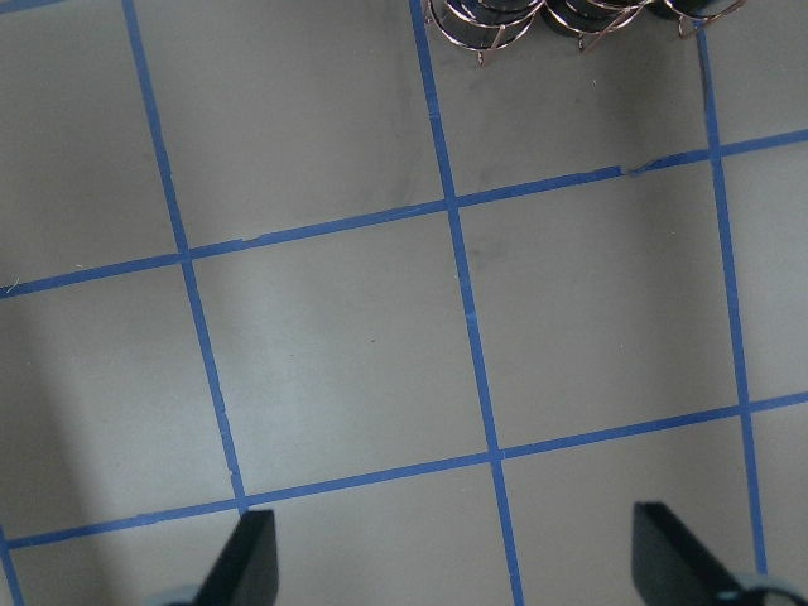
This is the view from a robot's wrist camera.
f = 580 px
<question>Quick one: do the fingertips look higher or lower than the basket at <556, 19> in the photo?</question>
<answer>lower</answer>
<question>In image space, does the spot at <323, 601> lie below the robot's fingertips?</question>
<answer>yes</answer>
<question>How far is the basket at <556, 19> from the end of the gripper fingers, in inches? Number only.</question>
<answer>16.7</answer>
